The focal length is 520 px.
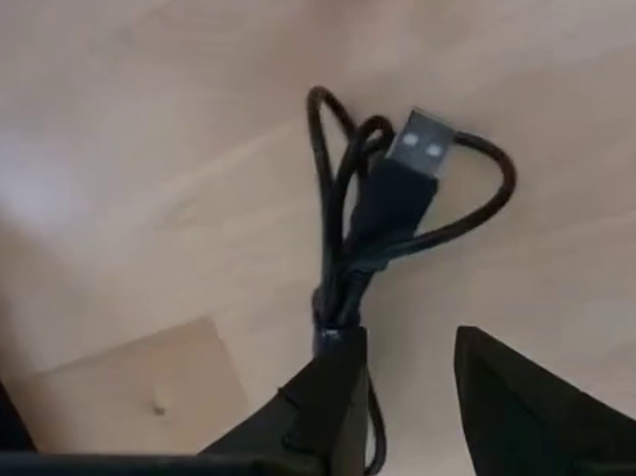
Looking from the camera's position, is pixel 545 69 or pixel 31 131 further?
pixel 31 131

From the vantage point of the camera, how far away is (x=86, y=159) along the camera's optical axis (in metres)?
0.19

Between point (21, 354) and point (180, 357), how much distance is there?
75mm

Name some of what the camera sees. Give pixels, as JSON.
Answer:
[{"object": "strands", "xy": [332, 308]}]

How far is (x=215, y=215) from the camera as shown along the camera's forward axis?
0.18 m

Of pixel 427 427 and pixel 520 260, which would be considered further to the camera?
pixel 427 427

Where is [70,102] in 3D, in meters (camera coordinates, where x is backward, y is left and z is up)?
(-0.183, 0.083, 0.046)

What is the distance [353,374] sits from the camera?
83 millimetres

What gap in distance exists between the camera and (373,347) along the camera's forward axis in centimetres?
17.0

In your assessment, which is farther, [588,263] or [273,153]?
[273,153]

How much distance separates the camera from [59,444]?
0.22 meters

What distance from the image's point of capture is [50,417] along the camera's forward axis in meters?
0.22

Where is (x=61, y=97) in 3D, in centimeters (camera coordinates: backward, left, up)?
(-18.3, 8.7, 4.7)

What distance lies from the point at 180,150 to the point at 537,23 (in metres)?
0.11

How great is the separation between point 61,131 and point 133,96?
32 millimetres

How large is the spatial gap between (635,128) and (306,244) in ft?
0.33

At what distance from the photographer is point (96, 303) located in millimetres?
201

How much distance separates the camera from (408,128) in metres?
0.14
